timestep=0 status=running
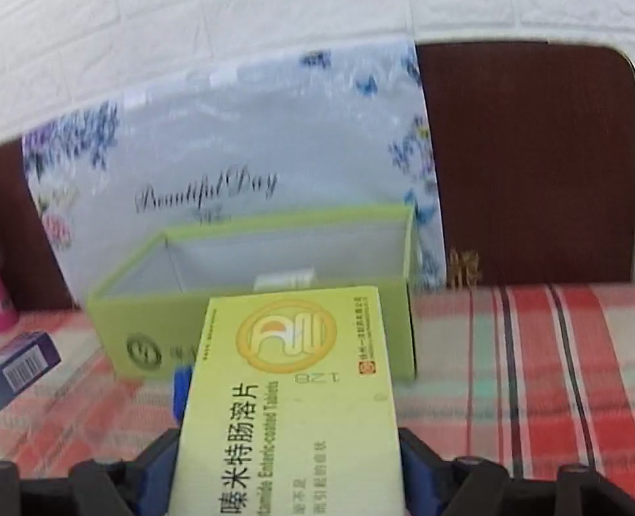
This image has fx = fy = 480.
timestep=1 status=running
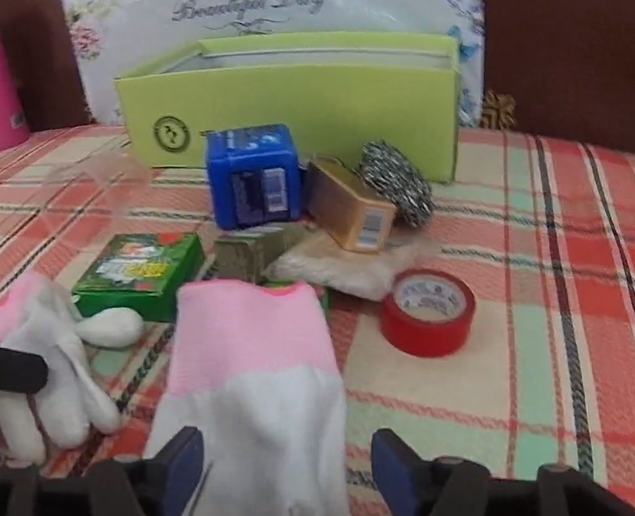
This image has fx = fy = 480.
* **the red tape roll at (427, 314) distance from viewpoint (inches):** 9.0
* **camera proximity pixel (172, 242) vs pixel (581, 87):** pixel (172, 242)
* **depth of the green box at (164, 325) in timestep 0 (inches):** 15.4
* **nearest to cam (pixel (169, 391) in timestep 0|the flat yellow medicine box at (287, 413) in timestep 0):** flat yellow medicine box at (287, 413) in timestep 0
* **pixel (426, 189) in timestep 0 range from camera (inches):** 18.3
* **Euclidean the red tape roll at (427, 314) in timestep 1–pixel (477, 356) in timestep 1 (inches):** 1.3
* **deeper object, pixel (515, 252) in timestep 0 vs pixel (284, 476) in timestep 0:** pixel (515, 252) in timestep 0
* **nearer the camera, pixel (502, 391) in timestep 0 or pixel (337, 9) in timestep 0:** pixel (502, 391) in timestep 0
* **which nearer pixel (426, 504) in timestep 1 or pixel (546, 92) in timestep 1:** pixel (426, 504) in timestep 1
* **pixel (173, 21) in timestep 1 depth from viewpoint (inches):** 19.8
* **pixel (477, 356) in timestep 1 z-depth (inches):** 8.9
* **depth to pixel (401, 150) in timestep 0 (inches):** 18.0
